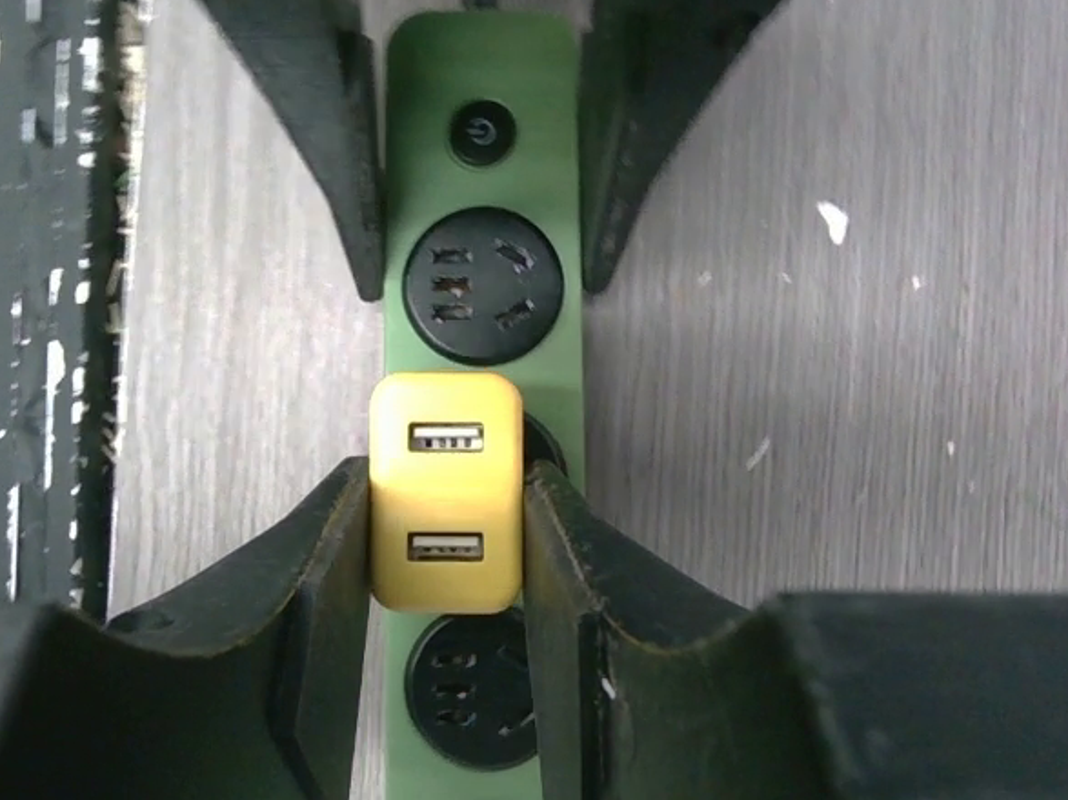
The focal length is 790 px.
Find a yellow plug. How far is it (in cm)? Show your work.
Position in the image: (444, 415)
Edge pixels: (446, 371), (446, 613)
Apparent size = 613 - 371 = 242 px
Actual size: about 4.0 cm
Depth = focal length * actual size / apparent size = 790 * 4.0 / 242 = 13.1 cm
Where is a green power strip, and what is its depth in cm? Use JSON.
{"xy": [483, 60], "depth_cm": 18.1}
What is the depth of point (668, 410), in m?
0.211
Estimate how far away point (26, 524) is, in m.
0.220
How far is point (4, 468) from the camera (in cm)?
21.9
